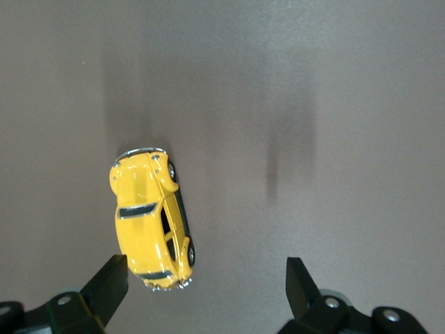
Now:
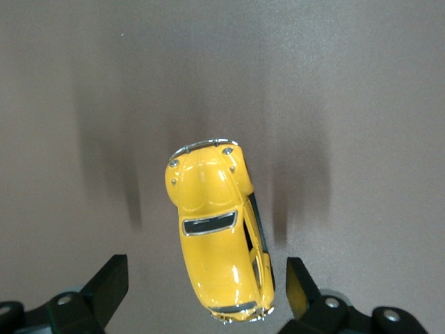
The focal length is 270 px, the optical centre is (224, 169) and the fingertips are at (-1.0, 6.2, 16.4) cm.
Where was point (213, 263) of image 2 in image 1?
[137, 239]
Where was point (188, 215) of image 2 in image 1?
[123, 204]
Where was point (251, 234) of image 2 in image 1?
[169, 220]
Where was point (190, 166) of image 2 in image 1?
[127, 167]
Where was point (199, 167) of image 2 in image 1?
[133, 168]
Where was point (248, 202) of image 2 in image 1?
[172, 196]
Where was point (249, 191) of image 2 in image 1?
[172, 188]
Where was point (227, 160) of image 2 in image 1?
[154, 164]
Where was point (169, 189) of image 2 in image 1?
[111, 183]
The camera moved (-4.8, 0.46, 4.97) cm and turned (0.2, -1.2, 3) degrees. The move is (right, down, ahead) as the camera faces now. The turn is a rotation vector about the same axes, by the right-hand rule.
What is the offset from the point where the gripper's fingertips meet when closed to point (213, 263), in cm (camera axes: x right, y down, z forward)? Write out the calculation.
Match in image 1: (137, 239)
Lens distortion: small
Corrected for the turn = (137, 239) rotated by (-0.2, 1.2, -3) degrees = (147, 244)
Disparity in x = 147 - 213 = -66 px
Pixels from centre = 147 - 224 = -77 px
Depth = (focal length · move right - pixels from centre · move ahead) / disparity = (270 · (-4.8) - (-77) · 4.97) / (-66) = (-1296 - (-382.69)) / (-66) = -913.31 / (-66) = 13.8 cm
Right of the camera = (x - centre x) · depth / focal length = (213 - 224) · 13.8 / 270 = -0.6 cm
Down from the camera = (y - centre y) · depth / focal length = (263 - 169) · 13.8 / 270 = 4.8 cm
Offset = (right, down, depth) - fingertips = (-0.6, 4.8, 13.8) - (-1.0, 6.2, 16.4) = (0.4, -1.4, -2.6) cm
Between the fingers? maybe
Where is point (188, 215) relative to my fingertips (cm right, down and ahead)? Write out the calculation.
Match in image 1: (123, 204)
Lens distortion: small
Corrected for the turn = (123, 204) rotated by (-0.2, 1.2, -3) degrees = (131, 210)
Disparity in x = 131 - 188 = -57 px
Pixels from centre = 131 - 224 = -93 px
Depth = (focal length · move right - pixels from centre · move ahead) / disparity = (270 · (-4.8) - (-93) · 4.97) / (-57) = (-1296 - (-462.21)) / (-57) = -833.79 / (-57) = 14.6 cm
Right of the camera = (x - centre x) · depth / focal length = (188 - 224) · 14.6 / 270 = -1.9 cm
Down from the camera = (y - centre y) · depth / focal length = (215 - 169) · 14.6 / 270 = 2.5 cm
Offset = (right, down, depth) - fingertips = (-1.9, 2.5, 14.6) - (-1.0, 6.2, 16.4) = (-0.9, -3.7, -1.8) cm
Between the fingers? no
